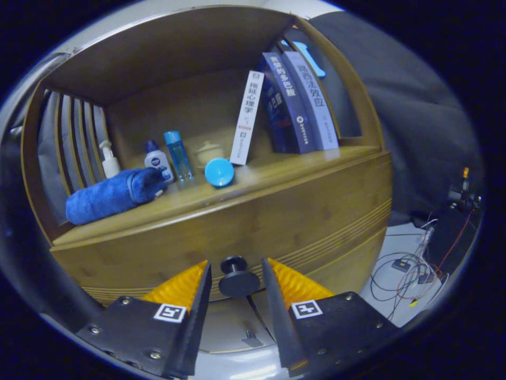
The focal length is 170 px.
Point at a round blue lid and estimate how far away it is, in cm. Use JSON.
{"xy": [219, 172], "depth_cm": 17.8}
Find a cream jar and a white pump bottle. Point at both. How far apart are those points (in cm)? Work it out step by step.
Cream jar: at (209, 153), depth ≈ 38.0 cm
White pump bottle: at (109, 158), depth ≈ 34.6 cm
Gap across the image ≈ 26.5 cm
Depth gap = 38.0 - 34.6 = 3.4 cm
Straight-line distance = sqrt(gap across the image^2 + depth gap^2) = sqrt(26.5^2 + 3.4^2) = 26.7 cm
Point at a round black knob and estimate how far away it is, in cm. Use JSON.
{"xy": [237, 279], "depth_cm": 13.0}
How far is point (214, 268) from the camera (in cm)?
16.4
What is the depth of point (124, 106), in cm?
39.3
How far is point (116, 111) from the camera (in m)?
0.39
